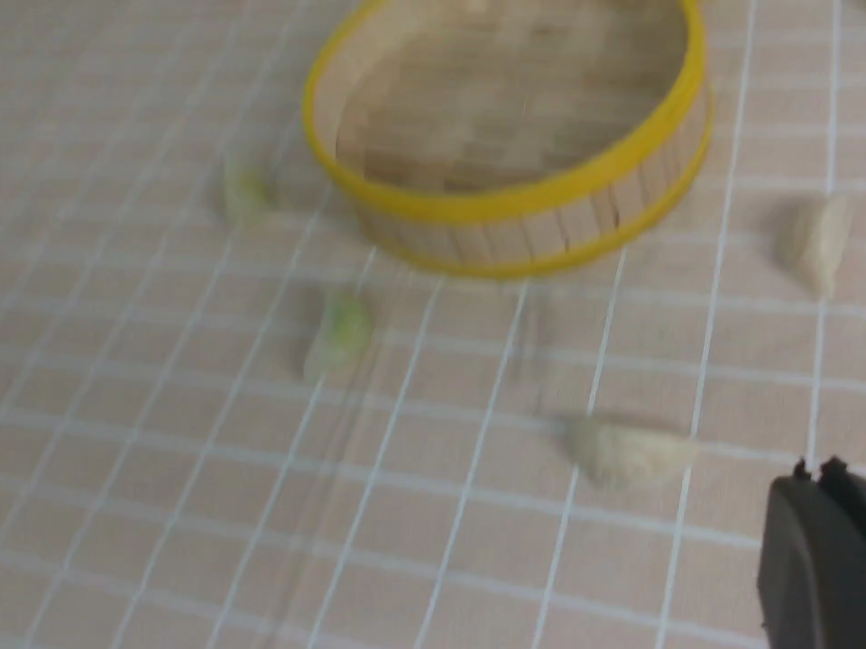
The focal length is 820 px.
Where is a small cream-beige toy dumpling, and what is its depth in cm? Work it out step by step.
Position in the image: (813, 242)
Edges: (781, 234), (843, 250)
Apparent span = sqrt((843 - 781)^2 + (250 - 234)^2) = 64 px
True span ≈ 3.0 cm
Distance from the camera = focal length * true span / apparent span = 820 * 3.0 / 64 = 38.4 cm
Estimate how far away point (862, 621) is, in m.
0.081
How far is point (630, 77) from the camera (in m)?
0.450
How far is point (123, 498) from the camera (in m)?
0.428
